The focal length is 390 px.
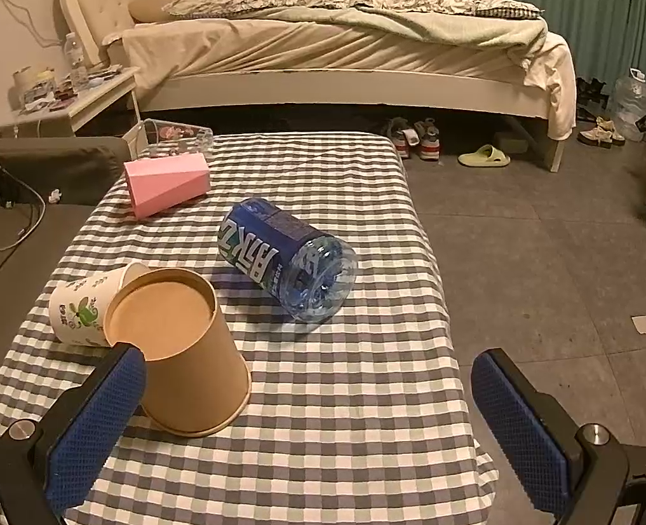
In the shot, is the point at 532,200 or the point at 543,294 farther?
the point at 532,200

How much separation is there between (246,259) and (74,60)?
1211 millimetres

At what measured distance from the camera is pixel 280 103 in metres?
1.419

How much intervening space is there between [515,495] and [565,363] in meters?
0.379

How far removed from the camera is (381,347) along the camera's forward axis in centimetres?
30.1

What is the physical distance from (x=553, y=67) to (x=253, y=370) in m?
1.581

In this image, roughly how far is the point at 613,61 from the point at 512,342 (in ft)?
10.341

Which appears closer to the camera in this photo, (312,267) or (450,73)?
(312,267)

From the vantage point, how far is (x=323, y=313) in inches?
12.83

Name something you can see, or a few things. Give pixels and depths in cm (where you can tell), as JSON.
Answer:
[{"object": "table", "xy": [343, 476], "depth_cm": 22.5}, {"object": "pink faceted cup", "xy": [166, 187], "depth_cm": 41.3}, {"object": "brown paper cup", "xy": [184, 349], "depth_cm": 20.1}, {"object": "blue-labelled water bottle", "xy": [286, 263]}]

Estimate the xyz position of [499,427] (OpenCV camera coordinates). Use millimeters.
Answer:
(46, 44, 89)

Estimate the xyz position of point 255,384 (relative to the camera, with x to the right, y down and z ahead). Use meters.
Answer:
(-0.050, 0.091, 0.278)

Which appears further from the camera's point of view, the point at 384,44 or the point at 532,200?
the point at 532,200

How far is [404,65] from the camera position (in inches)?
51.50

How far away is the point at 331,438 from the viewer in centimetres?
24.6

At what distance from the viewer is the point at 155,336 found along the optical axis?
0.213m

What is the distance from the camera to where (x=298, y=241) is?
292mm

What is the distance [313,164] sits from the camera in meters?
0.513
